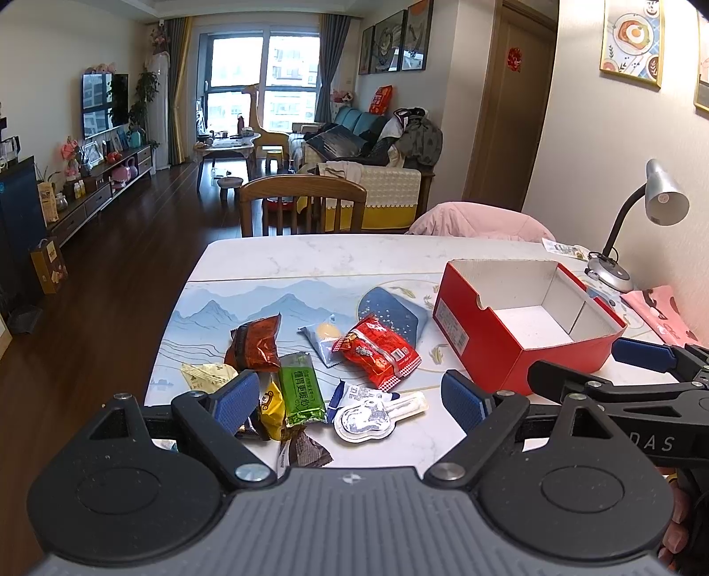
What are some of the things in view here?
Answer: Snack packets, an open box, a desk lamp, a table, chairs, a TV and a robot gripper
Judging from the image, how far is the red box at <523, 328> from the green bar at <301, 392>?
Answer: around 1.4 feet
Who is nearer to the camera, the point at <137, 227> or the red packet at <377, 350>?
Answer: the red packet at <377, 350>
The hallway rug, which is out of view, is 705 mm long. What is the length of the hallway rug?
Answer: 705 mm
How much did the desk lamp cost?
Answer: The photo doesn't show what the lamp cost, so I can't tell.
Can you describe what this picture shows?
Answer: A black gripper is held over a dining table with assorted snack packets and an open red and white box, with a living room in the background.
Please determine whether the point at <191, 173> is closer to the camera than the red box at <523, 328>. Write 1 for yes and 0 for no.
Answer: 0
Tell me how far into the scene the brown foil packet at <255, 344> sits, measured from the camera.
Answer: around 1.3 feet
